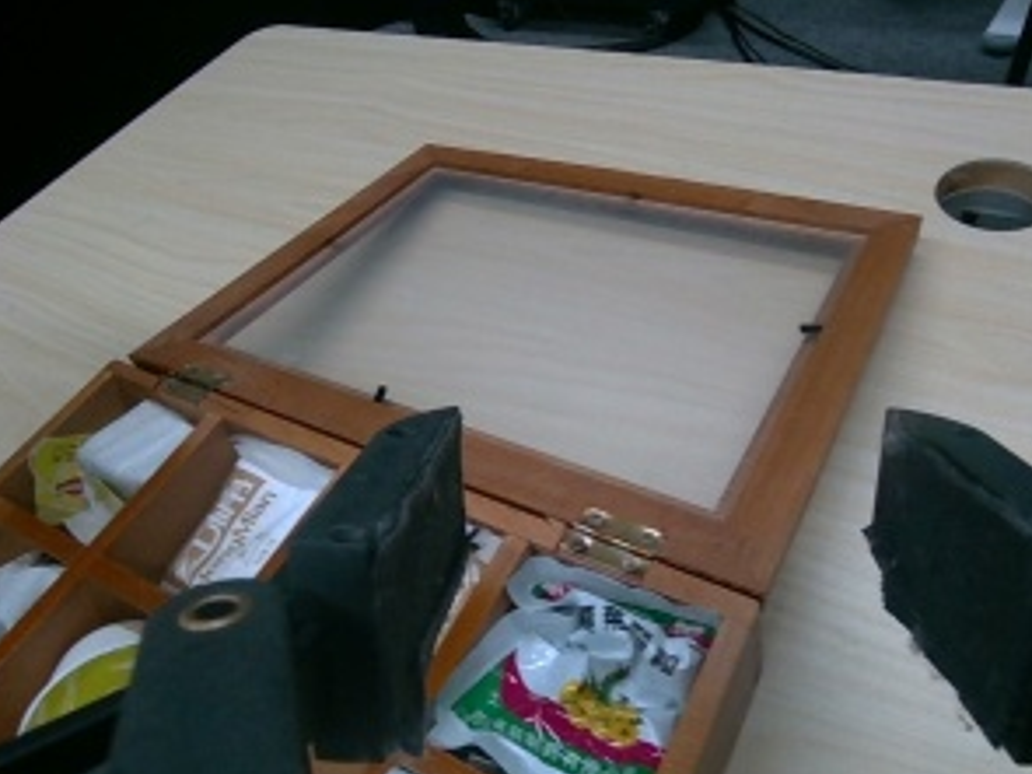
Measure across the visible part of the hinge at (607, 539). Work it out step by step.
Actual size ~ 2.6 cm
Endpoints: (567, 526), (657, 556)
Size in pixels = sqrt((657 - 567)**2 + (556 - 526)**2) = 95 px
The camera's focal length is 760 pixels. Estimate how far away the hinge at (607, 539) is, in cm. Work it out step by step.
Distance from the camera = focal length * actual size / size in pixels = 760 * 2.6 / 95 = 20.8 cm
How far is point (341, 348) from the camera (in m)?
0.345
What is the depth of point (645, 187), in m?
0.351
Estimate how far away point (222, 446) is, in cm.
26.1
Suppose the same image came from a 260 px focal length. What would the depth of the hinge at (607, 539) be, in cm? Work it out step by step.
Distance from the camera = focal length * actual size / size in pixels = 260 * 2.6 / 95 = 7.1 cm
